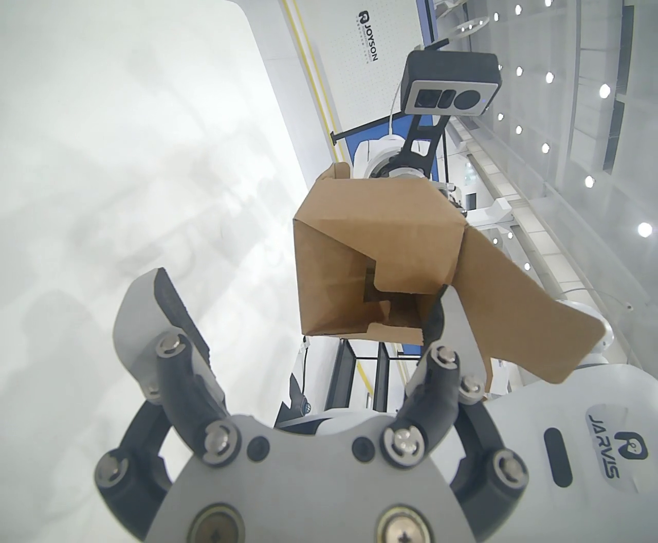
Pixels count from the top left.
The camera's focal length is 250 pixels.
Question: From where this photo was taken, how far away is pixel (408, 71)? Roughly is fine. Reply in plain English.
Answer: The depth is 171 mm.

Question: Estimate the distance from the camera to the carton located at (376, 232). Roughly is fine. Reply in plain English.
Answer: Approximately 115 mm.

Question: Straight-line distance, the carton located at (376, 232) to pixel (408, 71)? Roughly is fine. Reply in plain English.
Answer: Straight line: 145 mm.

